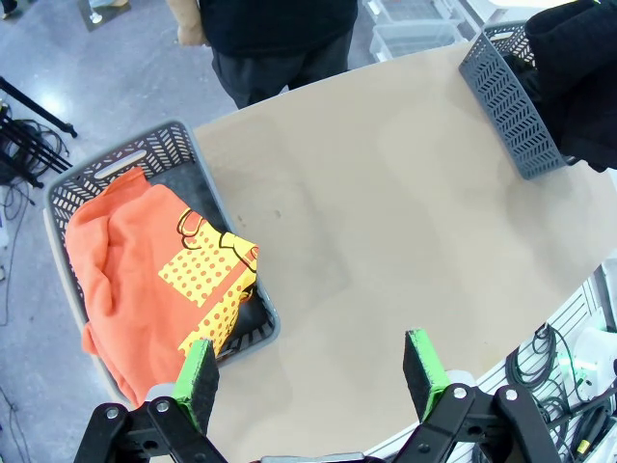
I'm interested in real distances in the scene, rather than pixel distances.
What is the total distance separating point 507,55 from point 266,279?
2.236 feet

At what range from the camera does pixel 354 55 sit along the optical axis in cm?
161.8

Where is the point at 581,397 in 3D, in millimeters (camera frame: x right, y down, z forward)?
(749, 449, 659)

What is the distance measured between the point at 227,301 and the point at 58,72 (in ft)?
6.293

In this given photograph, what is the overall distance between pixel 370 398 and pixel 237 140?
1.520 feet

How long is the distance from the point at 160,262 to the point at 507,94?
24.79 inches

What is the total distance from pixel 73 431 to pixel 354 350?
1477 millimetres

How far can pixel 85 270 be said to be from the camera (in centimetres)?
32.6

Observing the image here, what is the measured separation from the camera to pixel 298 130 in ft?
1.832

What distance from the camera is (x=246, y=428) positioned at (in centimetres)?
47.0

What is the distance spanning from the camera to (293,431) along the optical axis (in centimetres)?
47.7

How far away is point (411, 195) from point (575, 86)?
0.344 meters

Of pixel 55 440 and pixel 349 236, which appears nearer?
pixel 349 236

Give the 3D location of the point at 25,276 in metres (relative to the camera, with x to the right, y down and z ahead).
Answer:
(-1.303, 0.200, 1.230)

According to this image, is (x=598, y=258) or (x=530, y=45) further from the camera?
(x=598, y=258)

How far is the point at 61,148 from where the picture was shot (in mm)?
1351

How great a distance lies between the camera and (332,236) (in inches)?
21.05

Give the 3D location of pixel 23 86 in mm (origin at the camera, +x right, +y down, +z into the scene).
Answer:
(-1614, -834, 1377)

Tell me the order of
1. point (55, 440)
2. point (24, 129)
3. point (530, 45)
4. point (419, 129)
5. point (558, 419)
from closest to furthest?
point (530, 45)
point (419, 129)
point (558, 419)
point (55, 440)
point (24, 129)

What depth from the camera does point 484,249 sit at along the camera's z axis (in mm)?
565

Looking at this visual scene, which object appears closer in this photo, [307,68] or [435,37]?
[307,68]

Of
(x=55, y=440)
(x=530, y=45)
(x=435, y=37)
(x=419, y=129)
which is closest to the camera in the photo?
(x=530, y=45)

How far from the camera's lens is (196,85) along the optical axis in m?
1.483
